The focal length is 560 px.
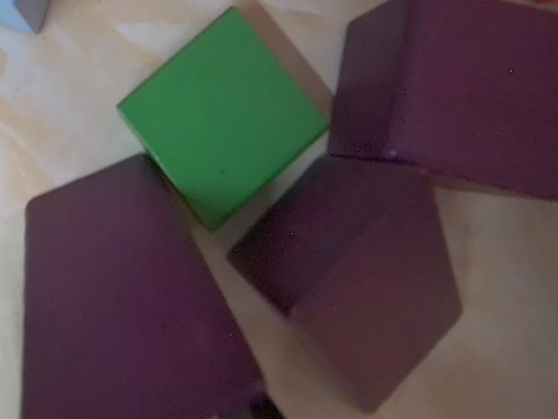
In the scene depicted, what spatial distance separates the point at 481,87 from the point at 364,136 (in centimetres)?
2.0

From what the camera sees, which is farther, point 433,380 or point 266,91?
point 433,380

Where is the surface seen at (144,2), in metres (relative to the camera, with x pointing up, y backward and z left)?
(0.042, -0.118, 0.028)

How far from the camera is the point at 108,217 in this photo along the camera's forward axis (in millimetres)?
108

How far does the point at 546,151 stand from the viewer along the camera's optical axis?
0.11 metres

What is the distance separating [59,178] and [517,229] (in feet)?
0.32

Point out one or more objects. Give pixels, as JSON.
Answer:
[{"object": "large purple wedge brick", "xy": [112, 291]}]

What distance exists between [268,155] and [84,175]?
3.9cm

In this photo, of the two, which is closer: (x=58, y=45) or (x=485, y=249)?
(x=58, y=45)

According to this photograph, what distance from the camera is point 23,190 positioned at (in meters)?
0.11

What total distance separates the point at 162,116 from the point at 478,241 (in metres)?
0.07

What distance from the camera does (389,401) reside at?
14.0 cm

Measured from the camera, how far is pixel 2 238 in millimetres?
113

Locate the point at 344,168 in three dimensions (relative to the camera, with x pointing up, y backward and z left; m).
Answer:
(0.008, -0.118, -0.011)

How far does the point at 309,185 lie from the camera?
0.398 ft

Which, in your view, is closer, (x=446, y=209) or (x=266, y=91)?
(x=266, y=91)

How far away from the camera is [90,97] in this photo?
116 millimetres

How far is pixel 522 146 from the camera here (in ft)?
0.36
